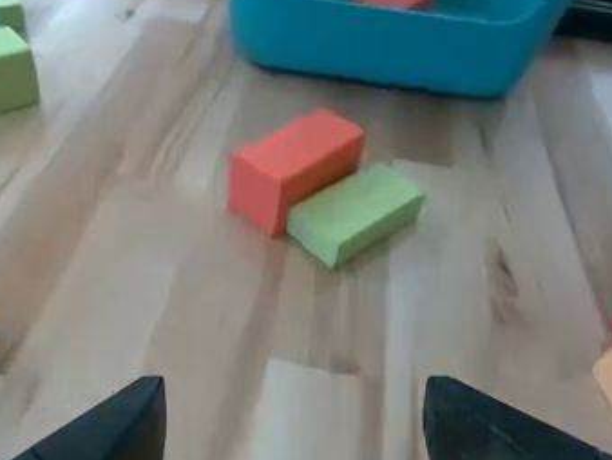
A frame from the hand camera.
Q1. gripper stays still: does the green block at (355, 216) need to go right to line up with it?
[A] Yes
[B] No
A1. B

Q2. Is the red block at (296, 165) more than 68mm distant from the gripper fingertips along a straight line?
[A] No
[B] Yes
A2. B

